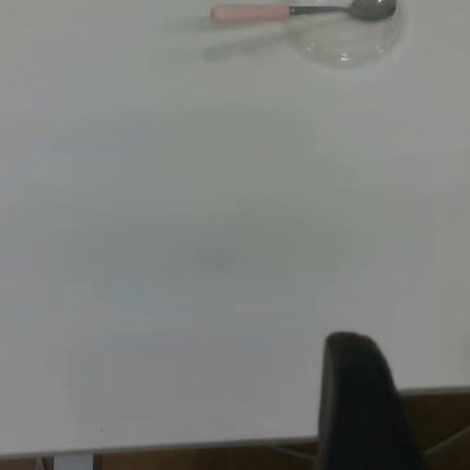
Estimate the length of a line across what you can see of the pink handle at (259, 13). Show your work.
Real size ≈ 5.8 cm
Endpoints: (211, 13), (288, 13)
Size in the image = 288 − 211 = 77 px
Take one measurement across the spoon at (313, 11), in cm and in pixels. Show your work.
Real size ≈ 13.6 cm
Endpoints: (213, 21), (396, 3)
Size in the image = √((396 − 213)² + (21 − 3)²) = 184 px
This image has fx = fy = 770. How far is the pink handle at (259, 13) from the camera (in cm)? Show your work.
Distance from the camera = focal length × real size ÷ size in the image = 770 × 5.8 ÷ 77 = 58.0 cm
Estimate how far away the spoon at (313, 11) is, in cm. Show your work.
Distance from the camera = focal length × real size ÷ size in the image = 770 × 13.6 ÷ 184 = 56.9 cm
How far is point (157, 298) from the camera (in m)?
0.480
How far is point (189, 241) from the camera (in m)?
0.496
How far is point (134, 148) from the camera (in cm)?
52.7
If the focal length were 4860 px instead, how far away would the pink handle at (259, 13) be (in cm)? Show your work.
Distance from the camera = focal length × real size ÷ size in the image = 4860 × 5.8 ÷ 77 = 366.1 cm
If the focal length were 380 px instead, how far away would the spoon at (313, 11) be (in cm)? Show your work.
Distance from the camera = focal length × real size ÷ size in the image = 380 × 13.6 ÷ 184 = 28.1 cm
